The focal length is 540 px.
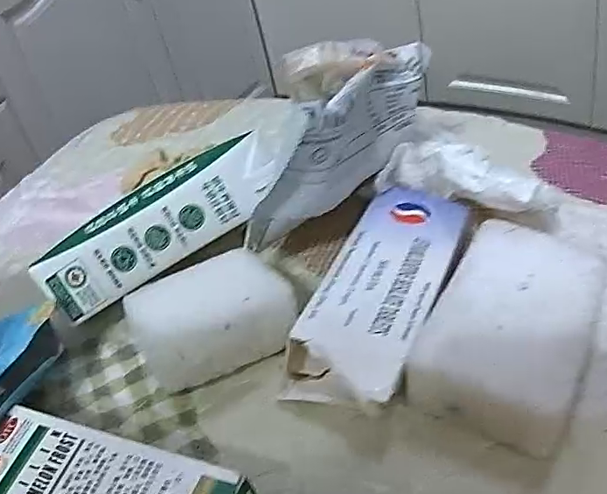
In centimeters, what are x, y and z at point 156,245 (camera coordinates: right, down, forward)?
(-6.3, -0.2, 23.0)

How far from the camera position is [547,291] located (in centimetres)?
18.4

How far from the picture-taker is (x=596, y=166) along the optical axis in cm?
29.6

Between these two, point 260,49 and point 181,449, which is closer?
point 181,449

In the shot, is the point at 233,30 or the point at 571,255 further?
the point at 233,30

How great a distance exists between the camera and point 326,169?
0.714 ft

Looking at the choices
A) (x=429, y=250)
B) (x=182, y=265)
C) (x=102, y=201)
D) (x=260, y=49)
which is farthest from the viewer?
(x=260, y=49)

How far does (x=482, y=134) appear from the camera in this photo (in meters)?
0.336

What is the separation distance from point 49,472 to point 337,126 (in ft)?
0.532

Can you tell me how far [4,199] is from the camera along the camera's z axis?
0.398 metres

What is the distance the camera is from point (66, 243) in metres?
0.222

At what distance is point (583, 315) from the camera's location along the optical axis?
0.568 feet

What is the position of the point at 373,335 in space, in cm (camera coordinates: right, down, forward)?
(2.5, 3.0, 18.7)

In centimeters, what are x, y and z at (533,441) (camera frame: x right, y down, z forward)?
(7.7, 5.8, 15.6)

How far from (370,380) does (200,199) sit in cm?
11.1

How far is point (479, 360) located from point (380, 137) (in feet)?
0.399

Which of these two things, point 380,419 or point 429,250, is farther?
point 429,250

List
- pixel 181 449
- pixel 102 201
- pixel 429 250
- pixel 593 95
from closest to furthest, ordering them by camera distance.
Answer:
1. pixel 181 449
2. pixel 429 250
3. pixel 102 201
4. pixel 593 95

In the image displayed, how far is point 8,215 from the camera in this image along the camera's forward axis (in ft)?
1.219

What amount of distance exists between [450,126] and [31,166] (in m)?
0.713

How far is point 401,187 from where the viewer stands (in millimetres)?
261

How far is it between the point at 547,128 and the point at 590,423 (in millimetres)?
1392

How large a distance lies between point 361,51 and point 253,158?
0.292 feet
